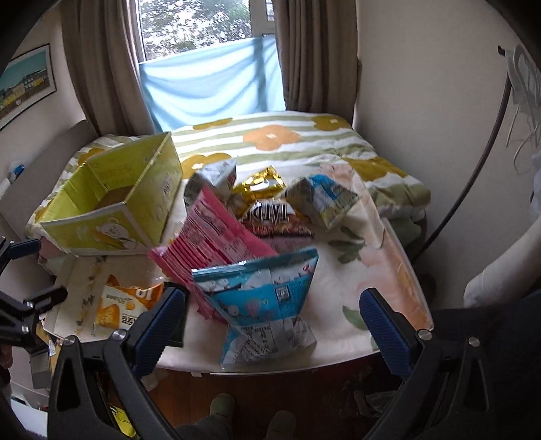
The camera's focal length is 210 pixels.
**Check whether the camera can see a pink packet. Reply YES or NO.**
YES.

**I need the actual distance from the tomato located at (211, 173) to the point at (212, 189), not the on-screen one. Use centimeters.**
This image doesn't seem to have a tomato in it.

**Find the green-striped flowered quilt. Give the pixel, then the depth in centimeters.**
(271, 139), 98 centimetres

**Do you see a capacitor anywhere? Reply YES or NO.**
NO.

**What distance separates the white floral table located at (382, 271) from the camera (centimeters)?**
28 centimetres.

